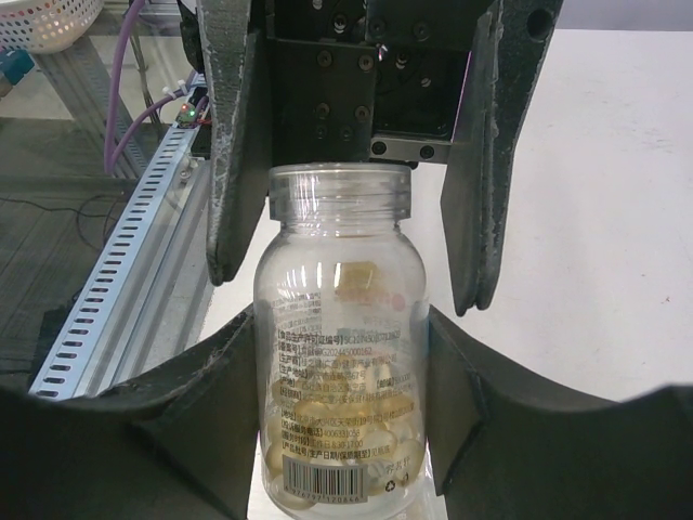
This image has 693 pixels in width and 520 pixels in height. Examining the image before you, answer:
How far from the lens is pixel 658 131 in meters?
0.502

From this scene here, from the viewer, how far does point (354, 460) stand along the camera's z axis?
0.108 meters

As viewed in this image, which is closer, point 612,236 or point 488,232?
point 488,232

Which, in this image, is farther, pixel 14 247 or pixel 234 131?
pixel 14 247

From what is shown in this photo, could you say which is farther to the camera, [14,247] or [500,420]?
[14,247]

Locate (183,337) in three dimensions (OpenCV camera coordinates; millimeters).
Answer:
(-144, 65, 366)

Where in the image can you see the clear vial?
(341,358)

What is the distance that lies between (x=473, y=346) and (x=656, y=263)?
390 millimetres

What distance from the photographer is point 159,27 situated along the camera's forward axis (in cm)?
72.5

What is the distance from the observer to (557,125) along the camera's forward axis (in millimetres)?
514

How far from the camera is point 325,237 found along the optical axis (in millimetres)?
104

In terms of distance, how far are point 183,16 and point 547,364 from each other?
48.3cm

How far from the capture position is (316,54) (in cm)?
14.8

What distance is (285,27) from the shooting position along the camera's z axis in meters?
0.152

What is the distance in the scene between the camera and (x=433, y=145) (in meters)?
0.171

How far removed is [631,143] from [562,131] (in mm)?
78

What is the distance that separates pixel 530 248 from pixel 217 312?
0.301 meters

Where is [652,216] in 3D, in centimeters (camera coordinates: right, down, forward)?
(31.1, -4.8, 42.6)
